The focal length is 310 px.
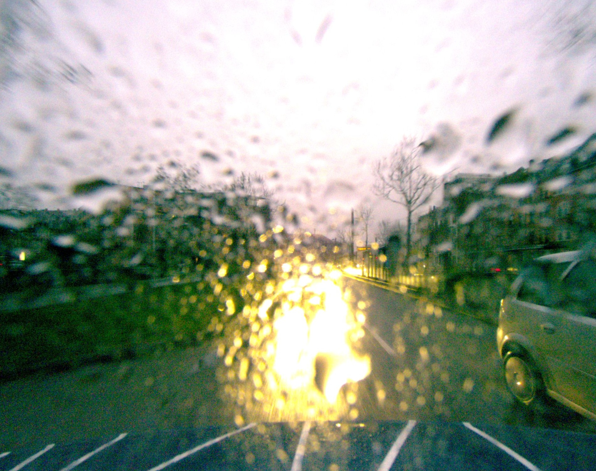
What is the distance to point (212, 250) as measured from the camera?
2058 inches

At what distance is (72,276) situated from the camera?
652 inches

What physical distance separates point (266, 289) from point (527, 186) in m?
55.3

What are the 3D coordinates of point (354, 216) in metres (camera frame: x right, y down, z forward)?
(7.17, -2.32, 38.58)

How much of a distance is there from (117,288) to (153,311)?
8591 mm

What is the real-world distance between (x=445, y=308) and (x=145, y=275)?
21571mm

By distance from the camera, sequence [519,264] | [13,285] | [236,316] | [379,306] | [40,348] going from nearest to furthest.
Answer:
[40,348]
[236,316]
[379,306]
[13,285]
[519,264]

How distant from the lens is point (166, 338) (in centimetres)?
616

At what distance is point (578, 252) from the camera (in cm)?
4166

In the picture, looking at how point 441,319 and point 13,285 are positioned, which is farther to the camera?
point 13,285

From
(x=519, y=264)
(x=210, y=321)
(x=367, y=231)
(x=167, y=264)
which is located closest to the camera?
(x=210, y=321)

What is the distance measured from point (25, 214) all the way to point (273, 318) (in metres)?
18.0

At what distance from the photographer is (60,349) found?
508 centimetres

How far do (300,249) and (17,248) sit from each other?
66.6 ft

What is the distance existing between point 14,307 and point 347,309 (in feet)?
34.7

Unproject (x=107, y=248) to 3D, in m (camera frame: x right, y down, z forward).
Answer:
(-17.59, 1.34, 29.49)

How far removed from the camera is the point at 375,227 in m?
32.7

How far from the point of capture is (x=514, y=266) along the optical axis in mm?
25495

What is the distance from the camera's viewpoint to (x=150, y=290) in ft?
48.7

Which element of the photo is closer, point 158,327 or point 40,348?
point 40,348

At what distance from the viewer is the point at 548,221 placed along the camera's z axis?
4749 centimetres

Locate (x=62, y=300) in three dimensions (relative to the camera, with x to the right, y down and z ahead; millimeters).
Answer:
(-8557, 2391, 11407)

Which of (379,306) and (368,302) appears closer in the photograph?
(379,306)
